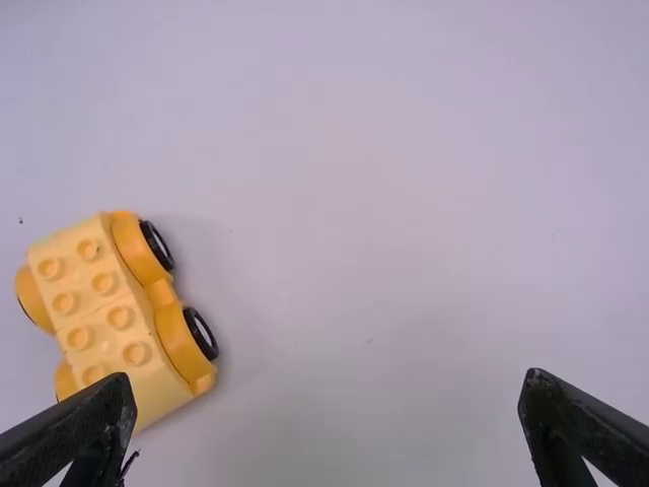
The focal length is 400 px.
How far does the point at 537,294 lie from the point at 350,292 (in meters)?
0.100

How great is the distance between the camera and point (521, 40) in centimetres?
25.9

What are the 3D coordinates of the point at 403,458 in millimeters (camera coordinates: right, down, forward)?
(36, 97, 182)

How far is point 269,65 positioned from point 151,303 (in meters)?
0.157

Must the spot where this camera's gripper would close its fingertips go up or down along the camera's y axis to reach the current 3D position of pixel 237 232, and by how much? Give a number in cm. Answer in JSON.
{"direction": "up", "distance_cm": 4.3}

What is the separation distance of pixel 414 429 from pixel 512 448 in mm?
48

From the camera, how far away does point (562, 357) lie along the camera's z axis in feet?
0.655

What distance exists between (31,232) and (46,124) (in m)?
0.065

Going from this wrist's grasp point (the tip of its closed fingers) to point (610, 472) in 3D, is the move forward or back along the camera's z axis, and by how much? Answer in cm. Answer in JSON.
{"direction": "back", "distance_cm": 2.9}

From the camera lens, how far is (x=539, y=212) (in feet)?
0.731

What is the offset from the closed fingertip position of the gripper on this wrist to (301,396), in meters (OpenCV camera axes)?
(-0.012, 0.035, 0.093)

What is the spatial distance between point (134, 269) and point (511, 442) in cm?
19.1

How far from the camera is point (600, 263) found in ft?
0.709

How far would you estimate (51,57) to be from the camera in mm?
234

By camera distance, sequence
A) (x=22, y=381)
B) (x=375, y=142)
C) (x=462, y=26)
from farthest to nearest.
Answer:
(x=462, y=26) → (x=375, y=142) → (x=22, y=381)

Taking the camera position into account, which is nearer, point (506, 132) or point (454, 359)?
point (454, 359)

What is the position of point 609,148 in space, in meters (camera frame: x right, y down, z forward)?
(0.172, -0.060, 0.238)

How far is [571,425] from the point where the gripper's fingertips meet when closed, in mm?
50

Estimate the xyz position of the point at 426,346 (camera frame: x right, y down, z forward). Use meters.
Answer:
(0.050, 0.049, 0.198)

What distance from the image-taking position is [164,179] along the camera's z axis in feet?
0.709

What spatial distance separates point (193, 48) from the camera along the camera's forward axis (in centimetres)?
24.2

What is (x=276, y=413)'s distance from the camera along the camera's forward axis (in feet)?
0.606

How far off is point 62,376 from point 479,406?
18.4cm

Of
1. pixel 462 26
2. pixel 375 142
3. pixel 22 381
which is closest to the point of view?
pixel 22 381

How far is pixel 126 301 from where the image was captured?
16.0 centimetres

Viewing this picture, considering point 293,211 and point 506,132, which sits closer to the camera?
point 293,211

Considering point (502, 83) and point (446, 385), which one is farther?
point (502, 83)
